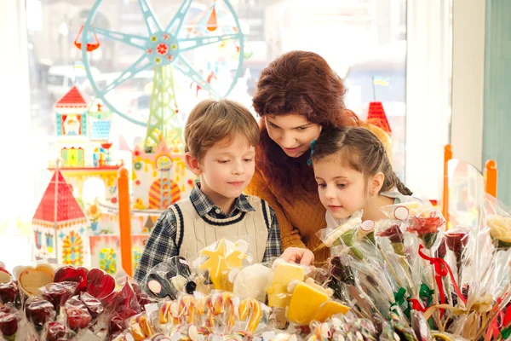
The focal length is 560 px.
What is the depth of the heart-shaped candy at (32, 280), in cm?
102.5
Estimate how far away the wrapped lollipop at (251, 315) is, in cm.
97.3
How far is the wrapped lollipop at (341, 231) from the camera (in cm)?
108.4
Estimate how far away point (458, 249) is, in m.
1.082
